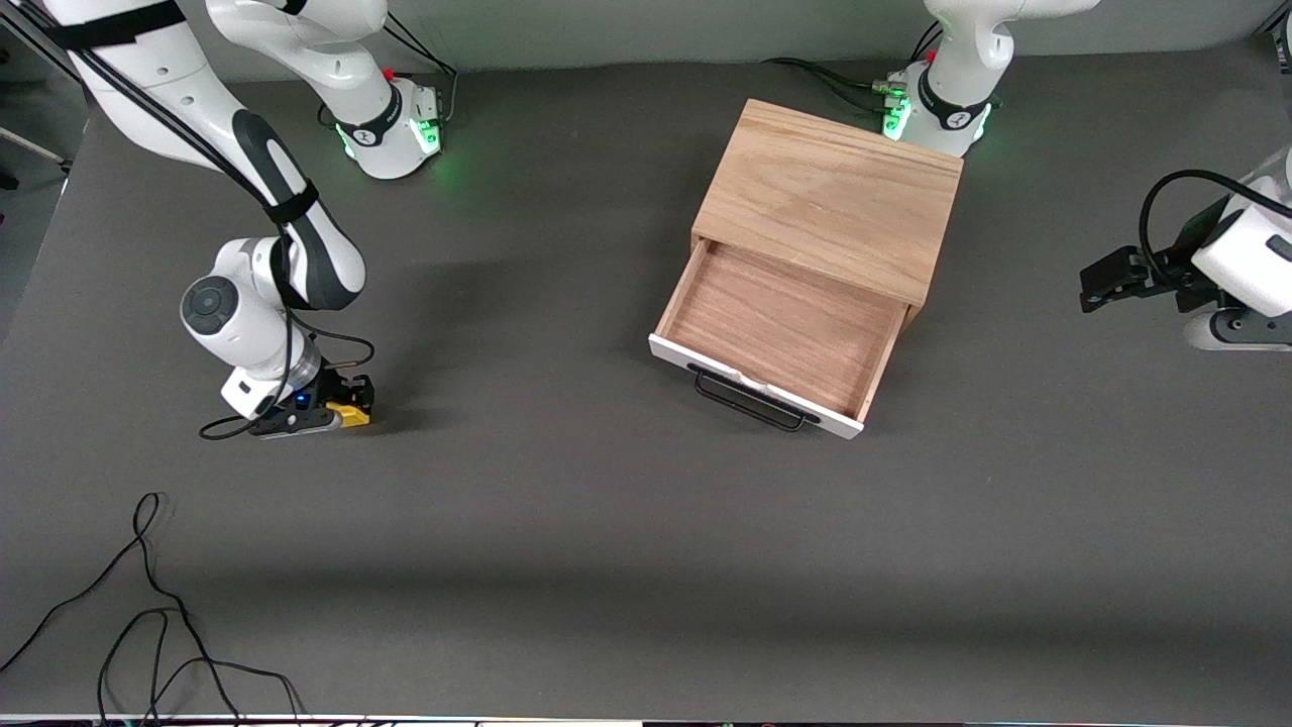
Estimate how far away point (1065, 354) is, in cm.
108.5
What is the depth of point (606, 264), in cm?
118.6
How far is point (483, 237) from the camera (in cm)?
121.5
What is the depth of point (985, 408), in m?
1.058
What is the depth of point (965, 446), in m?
1.039
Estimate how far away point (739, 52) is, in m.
1.325
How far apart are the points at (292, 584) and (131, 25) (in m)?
0.761
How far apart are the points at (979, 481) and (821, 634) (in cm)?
34.2
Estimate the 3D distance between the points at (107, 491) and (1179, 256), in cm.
145.0
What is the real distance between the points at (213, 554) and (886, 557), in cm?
103.7
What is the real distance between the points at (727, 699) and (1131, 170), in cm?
116.7
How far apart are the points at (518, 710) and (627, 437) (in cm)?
42.5
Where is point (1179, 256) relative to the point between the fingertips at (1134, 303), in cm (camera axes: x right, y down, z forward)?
-4.4, -2.8, -10.9
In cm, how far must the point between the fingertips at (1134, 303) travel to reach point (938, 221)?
34.0
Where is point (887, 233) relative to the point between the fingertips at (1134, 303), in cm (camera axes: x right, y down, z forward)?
-13.0, -12.7, 29.9
